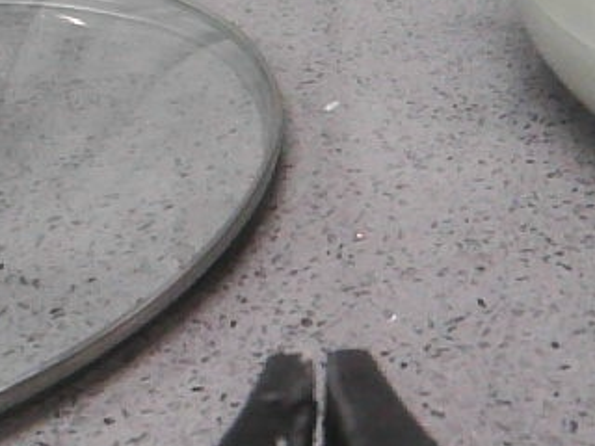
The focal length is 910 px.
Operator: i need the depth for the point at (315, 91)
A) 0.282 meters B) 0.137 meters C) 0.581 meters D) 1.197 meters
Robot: A
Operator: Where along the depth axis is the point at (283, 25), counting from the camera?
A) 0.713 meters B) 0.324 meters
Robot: B
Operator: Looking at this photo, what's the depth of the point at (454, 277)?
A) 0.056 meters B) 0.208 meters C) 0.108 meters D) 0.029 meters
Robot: B
